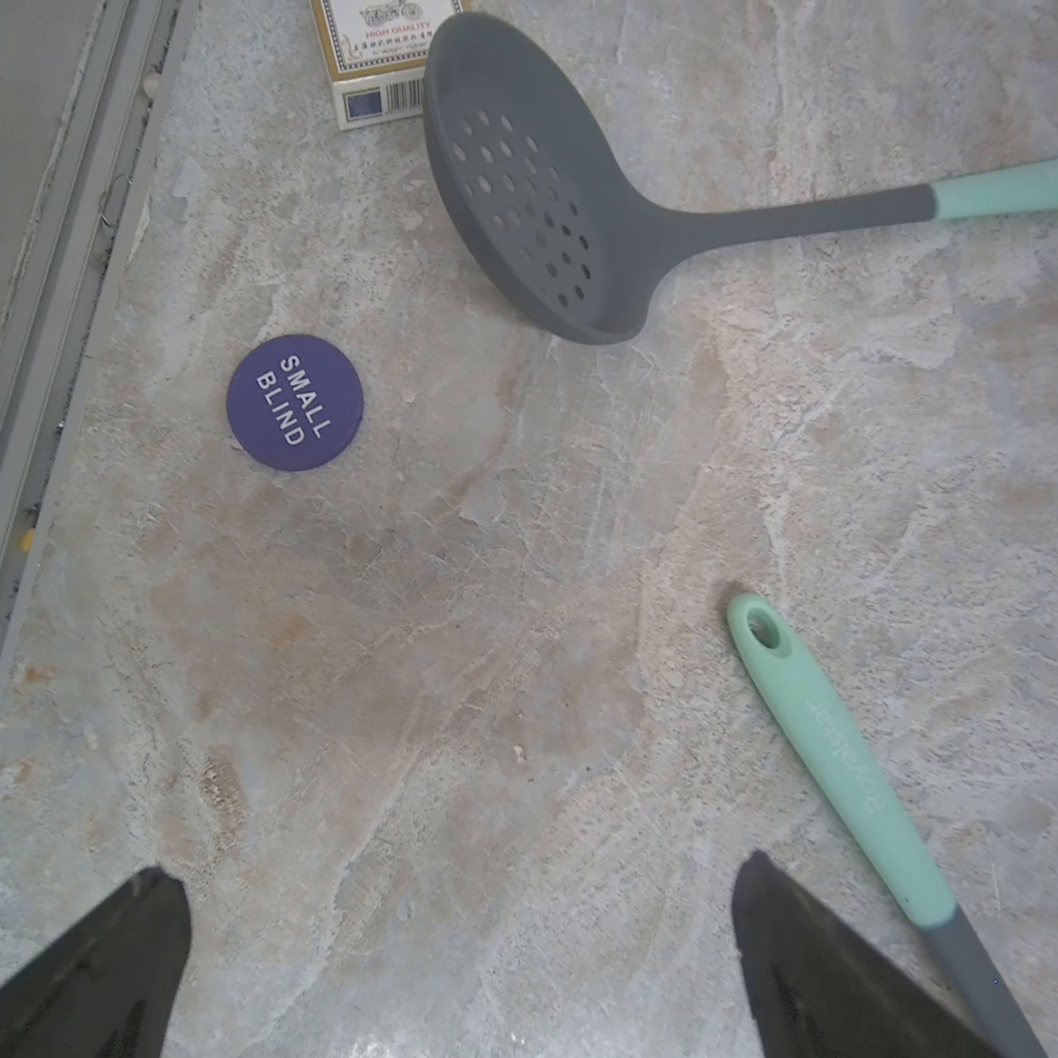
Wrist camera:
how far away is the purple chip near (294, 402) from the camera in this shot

Roughly 8.1 in

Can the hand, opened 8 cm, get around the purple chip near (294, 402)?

Yes

